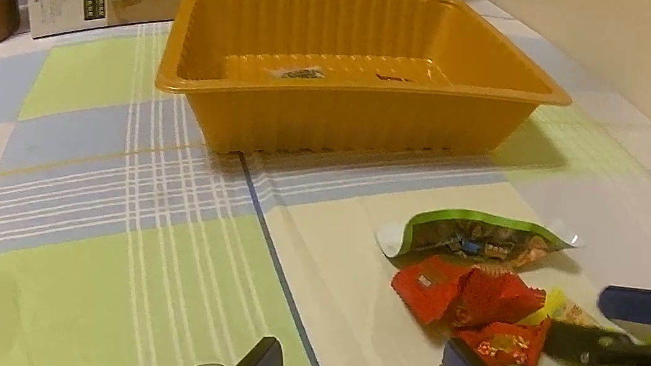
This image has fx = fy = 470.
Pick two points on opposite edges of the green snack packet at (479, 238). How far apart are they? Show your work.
Physical span ≈ 11.0 cm
Edges: (379, 229), (573, 247)
Span in the image = sqrt((573 - 379)^2 + (247 - 229)^2) = 195 px
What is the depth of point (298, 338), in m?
0.206
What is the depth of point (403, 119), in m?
0.289
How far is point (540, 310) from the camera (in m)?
0.211
